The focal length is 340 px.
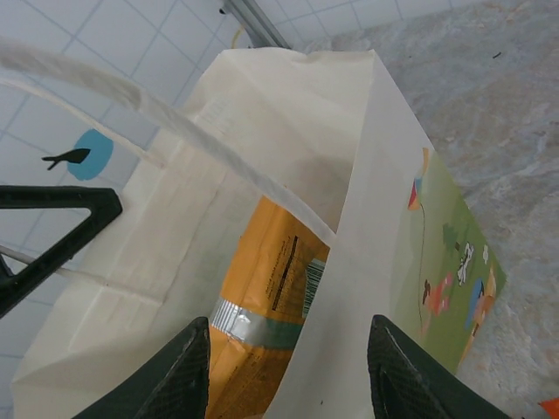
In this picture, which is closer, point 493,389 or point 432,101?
point 493,389

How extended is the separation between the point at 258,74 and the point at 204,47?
48.5 cm

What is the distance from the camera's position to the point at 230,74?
0.633ft

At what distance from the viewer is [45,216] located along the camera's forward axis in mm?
470

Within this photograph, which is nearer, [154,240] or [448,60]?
[154,240]

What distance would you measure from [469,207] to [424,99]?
16.1 cm

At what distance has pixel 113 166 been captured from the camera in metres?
0.53

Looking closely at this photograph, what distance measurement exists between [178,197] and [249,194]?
0.167 feet

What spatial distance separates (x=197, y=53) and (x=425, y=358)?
638 mm

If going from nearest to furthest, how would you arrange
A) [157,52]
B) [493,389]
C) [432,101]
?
[493,389], [432,101], [157,52]

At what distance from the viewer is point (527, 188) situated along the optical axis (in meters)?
0.31

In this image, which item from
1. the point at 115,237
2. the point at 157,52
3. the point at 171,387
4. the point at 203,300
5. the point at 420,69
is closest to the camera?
the point at 171,387

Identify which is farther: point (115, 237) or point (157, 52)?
point (157, 52)

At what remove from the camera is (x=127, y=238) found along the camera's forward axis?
0.620ft

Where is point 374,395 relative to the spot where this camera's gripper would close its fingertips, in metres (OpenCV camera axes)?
(0.022, 0.014, -0.007)

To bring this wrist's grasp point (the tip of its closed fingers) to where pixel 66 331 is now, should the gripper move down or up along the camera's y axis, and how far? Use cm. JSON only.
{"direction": "down", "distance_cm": 2.6}

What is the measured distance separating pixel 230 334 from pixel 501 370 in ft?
0.75

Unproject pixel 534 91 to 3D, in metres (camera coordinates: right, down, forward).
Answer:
(0.260, -0.123, 0.348)

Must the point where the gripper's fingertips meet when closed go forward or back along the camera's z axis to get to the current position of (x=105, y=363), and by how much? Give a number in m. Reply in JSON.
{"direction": "forward", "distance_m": 0.081}

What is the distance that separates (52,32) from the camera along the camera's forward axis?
44.5 centimetres

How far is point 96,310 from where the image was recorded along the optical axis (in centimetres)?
17.5

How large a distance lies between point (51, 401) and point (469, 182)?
0.37 m

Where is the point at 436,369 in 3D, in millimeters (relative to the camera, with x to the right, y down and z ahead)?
(29, 30, 63)

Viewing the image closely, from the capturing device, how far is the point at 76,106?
478 millimetres

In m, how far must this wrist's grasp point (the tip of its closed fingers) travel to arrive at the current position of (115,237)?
0.13

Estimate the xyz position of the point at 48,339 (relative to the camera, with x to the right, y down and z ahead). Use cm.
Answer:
(-11.6, 6.4, 16.7)

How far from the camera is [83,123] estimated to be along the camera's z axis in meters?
0.49
